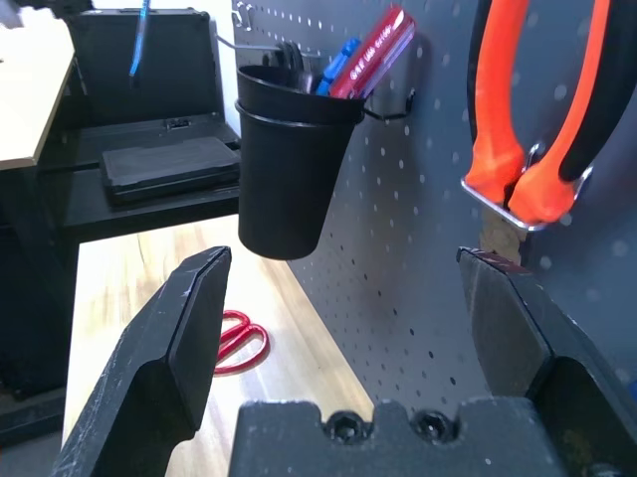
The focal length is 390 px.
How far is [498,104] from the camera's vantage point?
155 millimetres

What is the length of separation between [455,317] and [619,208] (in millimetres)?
125

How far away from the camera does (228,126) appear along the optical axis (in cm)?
144.4

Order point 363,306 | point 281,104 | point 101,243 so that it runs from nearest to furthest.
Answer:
point 281,104
point 363,306
point 101,243

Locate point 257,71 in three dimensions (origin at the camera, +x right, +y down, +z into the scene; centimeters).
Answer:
(-3.8, -11.1, 26.4)

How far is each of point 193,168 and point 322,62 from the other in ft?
2.314

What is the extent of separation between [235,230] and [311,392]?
340mm

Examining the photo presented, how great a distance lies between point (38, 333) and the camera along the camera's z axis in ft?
3.077

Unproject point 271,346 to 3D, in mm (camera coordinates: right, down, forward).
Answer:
(-51, 131, 467)

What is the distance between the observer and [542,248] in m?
0.188

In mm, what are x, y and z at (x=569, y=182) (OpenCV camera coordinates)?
(94, -20, 144)

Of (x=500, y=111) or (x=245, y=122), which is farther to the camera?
(x=245, y=122)

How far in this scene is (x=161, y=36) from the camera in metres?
1.435

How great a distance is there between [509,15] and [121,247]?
61.8cm

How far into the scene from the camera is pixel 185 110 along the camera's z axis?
1574mm

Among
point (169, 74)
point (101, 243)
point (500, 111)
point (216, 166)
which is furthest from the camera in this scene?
point (169, 74)

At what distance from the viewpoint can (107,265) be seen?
1.899 feet

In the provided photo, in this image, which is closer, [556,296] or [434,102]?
[556,296]

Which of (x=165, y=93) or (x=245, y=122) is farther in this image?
(x=165, y=93)

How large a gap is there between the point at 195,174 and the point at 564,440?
99.4 cm

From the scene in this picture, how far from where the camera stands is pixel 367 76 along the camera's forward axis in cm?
23.2

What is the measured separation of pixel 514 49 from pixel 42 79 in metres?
1.289

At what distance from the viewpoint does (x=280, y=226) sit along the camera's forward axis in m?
0.265
